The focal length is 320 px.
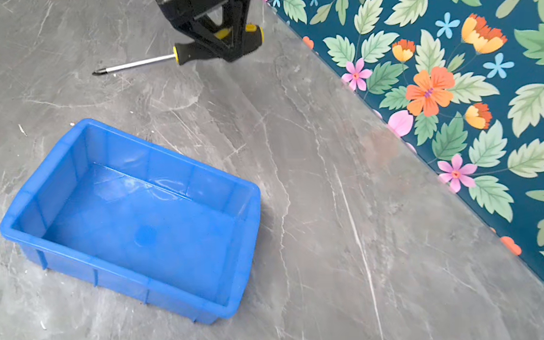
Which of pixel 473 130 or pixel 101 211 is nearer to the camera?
pixel 101 211

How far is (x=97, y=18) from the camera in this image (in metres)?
0.51

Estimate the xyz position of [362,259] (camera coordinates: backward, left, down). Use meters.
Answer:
(-0.424, -0.110, 0.106)

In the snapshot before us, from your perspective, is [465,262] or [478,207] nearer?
[465,262]

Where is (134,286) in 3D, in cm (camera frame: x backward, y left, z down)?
(-25.5, 11.5, 9.1)

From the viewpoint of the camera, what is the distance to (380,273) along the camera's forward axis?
0.42 m

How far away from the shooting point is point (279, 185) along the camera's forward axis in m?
0.44

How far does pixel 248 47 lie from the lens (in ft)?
0.92

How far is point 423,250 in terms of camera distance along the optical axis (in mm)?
476

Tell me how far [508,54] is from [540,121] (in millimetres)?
98

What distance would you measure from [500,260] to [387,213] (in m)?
0.18

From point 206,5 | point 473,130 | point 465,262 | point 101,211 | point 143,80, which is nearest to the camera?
point 206,5

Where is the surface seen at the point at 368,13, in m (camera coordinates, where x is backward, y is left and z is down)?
(-0.614, -0.164, -0.258)

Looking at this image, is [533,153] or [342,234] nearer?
[342,234]

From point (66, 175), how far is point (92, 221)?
50mm

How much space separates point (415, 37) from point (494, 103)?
150 millimetres

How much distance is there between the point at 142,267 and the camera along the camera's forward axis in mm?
303

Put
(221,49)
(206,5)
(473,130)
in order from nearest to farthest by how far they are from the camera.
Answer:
1. (206,5)
2. (221,49)
3. (473,130)

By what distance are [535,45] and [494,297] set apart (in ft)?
1.05

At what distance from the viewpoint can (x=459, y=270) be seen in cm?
48.1

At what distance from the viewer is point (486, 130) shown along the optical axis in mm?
549

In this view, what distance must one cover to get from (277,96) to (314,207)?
0.21 metres

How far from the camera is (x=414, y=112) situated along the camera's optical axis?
60.8 cm
